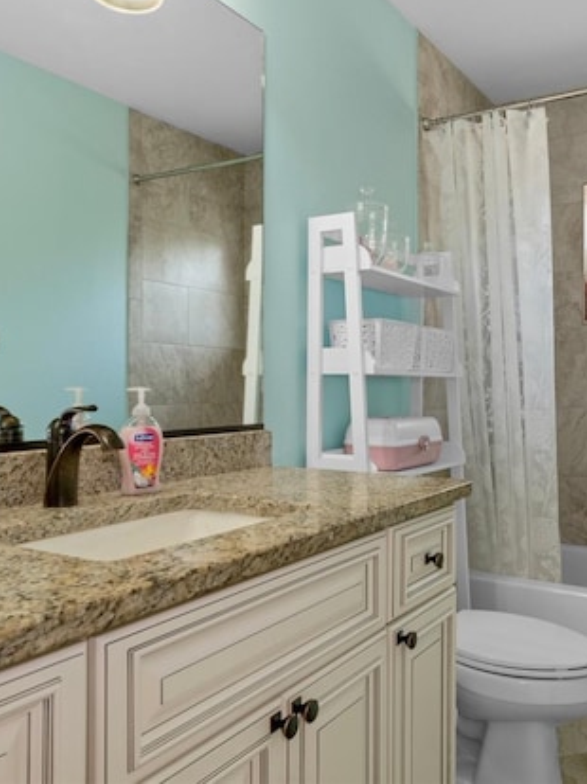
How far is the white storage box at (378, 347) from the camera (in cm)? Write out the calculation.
Opposite edges: (330, 345), (419, 345)
Real span ≈ 25.7 cm
Span in the image = 419 - 330 = 89 px
Focal length ≈ 670 px
Distance = focal length × real span / span in the image = 670 × 25.7 / 89 = 193.5 cm
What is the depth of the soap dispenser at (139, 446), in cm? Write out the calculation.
Opposite edges: (139, 386), (144, 492)
Real span ≈ 20.7 cm
Span in the image = √((144 - 139)² + (492 - 386)²) = 106 px
Distance = focal length × real span / span in the image = 670 × 20.7 / 106 = 130.8 cm
